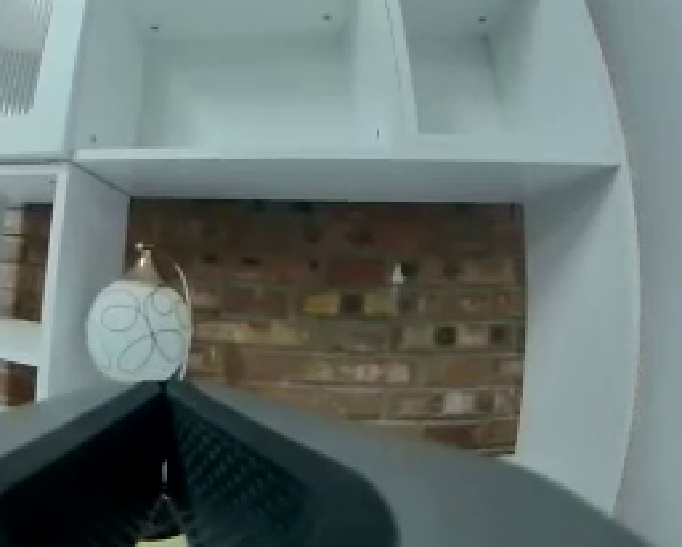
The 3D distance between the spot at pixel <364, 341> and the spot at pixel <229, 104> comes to 19.2 inches.
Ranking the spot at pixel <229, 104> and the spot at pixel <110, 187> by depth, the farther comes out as the spot at pixel <229, 104>.
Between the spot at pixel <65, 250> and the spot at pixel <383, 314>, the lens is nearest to the spot at pixel <65, 250>.
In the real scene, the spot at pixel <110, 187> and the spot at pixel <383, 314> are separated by 20.4 inches, point to point.
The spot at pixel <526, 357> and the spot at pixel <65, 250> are 29.1 inches apart.
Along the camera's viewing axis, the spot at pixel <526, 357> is 28.7 inches out.
